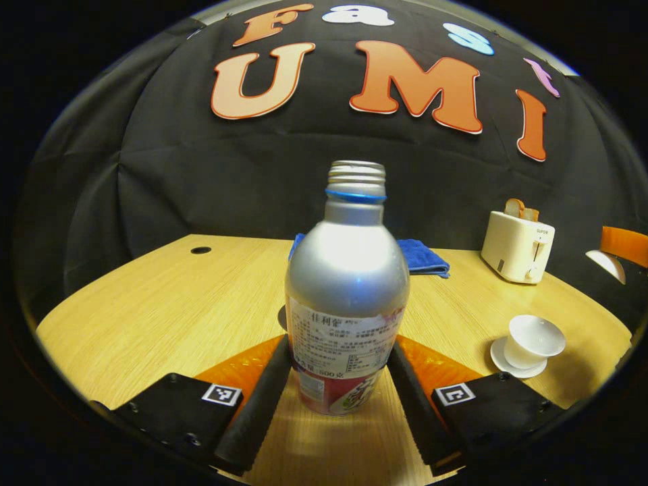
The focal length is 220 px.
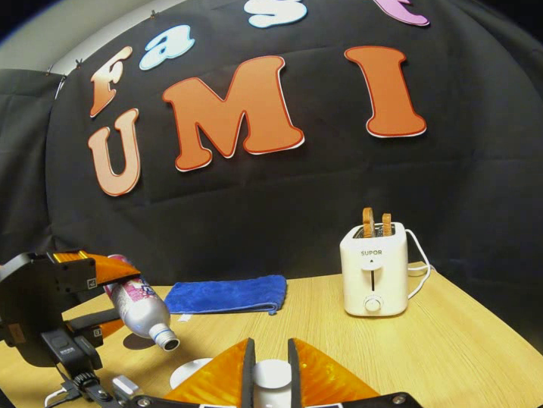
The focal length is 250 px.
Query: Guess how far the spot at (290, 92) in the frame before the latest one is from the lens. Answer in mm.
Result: 410 millimetres.
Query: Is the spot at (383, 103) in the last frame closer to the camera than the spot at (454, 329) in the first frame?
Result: No.
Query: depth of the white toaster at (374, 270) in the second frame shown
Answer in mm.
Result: 375 millimetres.
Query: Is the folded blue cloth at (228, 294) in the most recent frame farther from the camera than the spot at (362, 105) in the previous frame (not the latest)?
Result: Yes.
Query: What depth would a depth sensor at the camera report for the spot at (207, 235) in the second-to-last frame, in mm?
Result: 601 millimetres.
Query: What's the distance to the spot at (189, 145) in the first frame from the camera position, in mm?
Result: 473 millimetres.
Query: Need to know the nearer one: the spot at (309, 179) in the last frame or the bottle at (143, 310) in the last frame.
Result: The bottle at (143, 310) in the last frame.
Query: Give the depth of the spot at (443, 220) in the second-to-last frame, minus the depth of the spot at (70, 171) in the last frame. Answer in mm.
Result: -257 millimetres.
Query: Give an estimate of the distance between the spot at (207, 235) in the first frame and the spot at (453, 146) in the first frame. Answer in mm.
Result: 769 millimetres.
